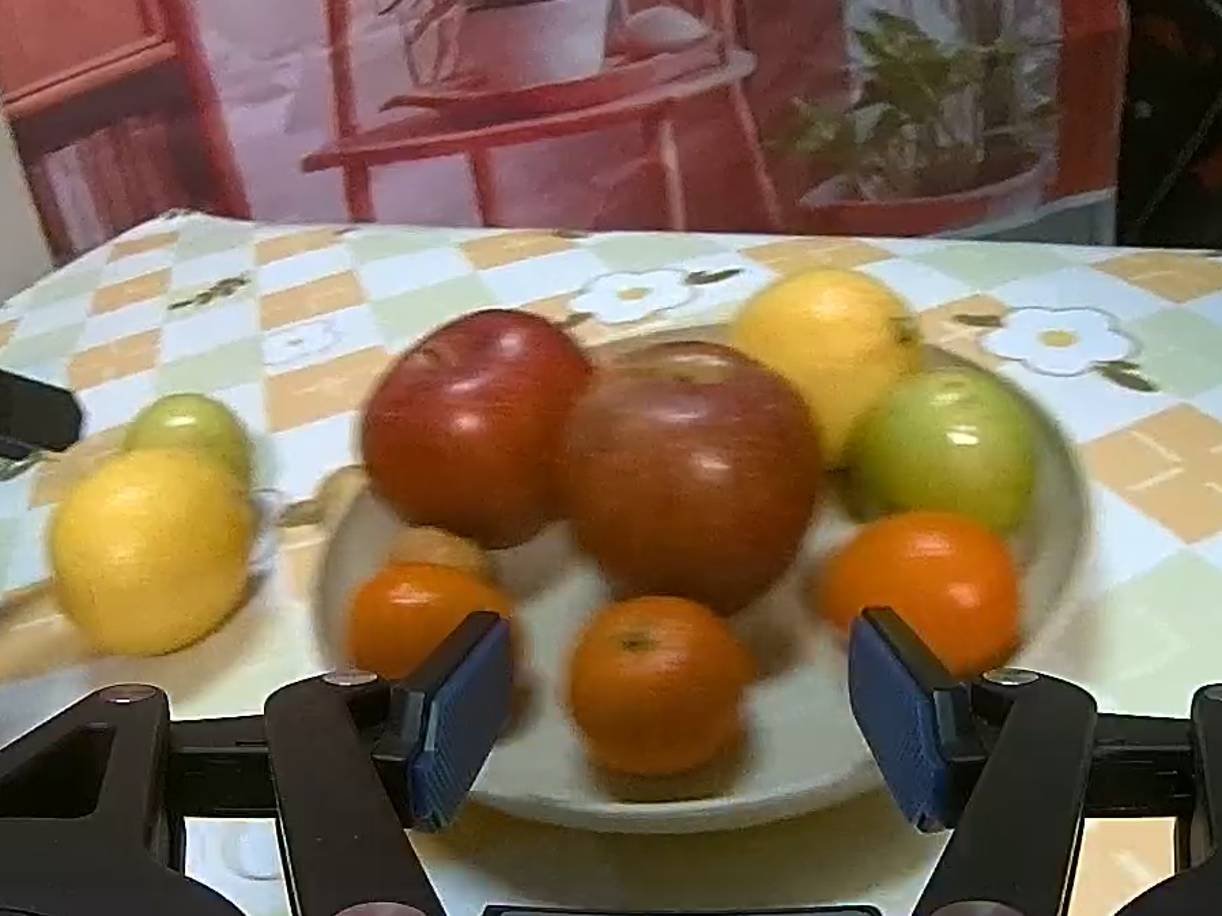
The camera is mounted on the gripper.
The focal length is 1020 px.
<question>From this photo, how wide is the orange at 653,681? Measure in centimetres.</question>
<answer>3.8</answer>
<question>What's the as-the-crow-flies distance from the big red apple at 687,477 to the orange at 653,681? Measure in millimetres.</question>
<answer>43</answer>
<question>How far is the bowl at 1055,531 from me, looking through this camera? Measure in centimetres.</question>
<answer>22.9</answer>
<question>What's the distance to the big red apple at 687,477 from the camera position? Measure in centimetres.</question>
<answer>20.9</answer>
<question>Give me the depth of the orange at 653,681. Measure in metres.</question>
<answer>0.189</answer>
